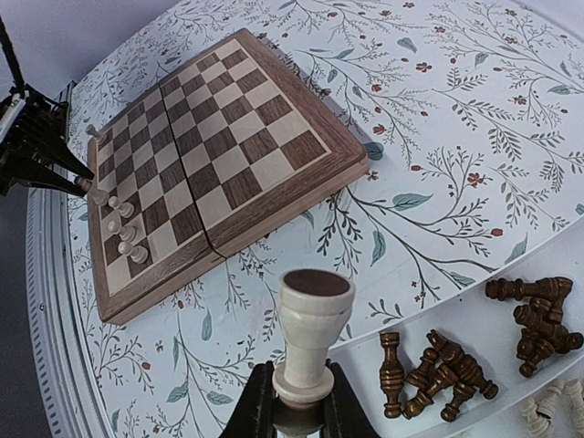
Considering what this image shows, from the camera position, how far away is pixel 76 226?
35.3 cm

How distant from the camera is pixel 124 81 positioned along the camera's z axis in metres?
0.48

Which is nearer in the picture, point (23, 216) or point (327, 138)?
point (327, 138)

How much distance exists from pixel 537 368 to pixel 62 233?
547 mm

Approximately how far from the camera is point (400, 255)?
218 millimetres

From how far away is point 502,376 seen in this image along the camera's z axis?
0.16 m

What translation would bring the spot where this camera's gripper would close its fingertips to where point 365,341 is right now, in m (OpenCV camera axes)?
(0.048, 0.034, 0.106)

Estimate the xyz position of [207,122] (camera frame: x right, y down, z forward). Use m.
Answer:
(-0.089, -0.097, 0.304)

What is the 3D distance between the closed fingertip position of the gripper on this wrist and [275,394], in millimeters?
20

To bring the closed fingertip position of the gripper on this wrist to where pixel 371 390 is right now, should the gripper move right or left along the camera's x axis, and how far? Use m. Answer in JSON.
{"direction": "right", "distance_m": 0.051}

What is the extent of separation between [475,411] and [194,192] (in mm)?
279

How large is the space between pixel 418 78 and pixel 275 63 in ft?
0.51

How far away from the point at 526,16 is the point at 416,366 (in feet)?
1.45

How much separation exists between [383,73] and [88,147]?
408 mm

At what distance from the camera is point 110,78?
0.52 meters

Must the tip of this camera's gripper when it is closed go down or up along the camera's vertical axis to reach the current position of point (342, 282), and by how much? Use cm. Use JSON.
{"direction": "up", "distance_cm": 3.7}

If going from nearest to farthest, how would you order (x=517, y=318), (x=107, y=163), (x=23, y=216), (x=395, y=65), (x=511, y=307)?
1. (x=517, y=318)
2. (x=511, y=307)
3. (x=395, y=65)
4. (x=107, y=163)
5. (x=23, y=216)

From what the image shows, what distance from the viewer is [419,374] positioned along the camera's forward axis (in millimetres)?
169

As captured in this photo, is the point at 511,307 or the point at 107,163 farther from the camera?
the point at 107,163

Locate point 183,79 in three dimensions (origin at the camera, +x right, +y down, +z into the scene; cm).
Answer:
(-14.1, -17.6, 35.8)

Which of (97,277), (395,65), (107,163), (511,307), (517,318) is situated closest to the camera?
(517,318)

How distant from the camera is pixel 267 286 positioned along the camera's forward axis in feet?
0.79

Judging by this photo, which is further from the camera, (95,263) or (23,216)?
(23,216)

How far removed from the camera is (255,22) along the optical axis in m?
0.42

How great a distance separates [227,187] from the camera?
25.9cm

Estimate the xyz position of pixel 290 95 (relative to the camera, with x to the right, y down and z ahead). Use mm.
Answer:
(-3, -117, 284)

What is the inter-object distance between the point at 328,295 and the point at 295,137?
21.5 cm
